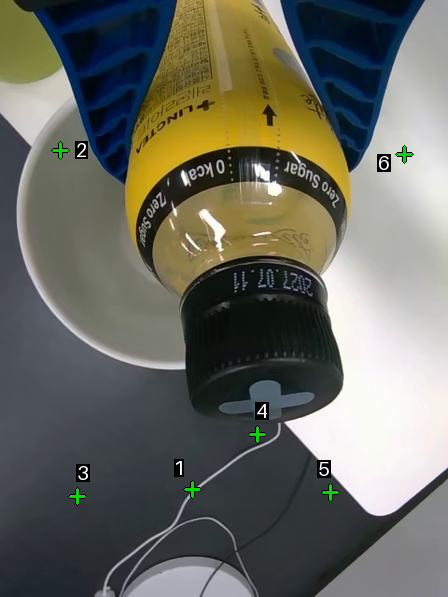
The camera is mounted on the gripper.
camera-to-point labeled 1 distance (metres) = 1.38
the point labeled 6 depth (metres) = 0.50
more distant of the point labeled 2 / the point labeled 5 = point labeled 5
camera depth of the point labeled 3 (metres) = 1.34
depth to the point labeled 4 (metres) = 1.37
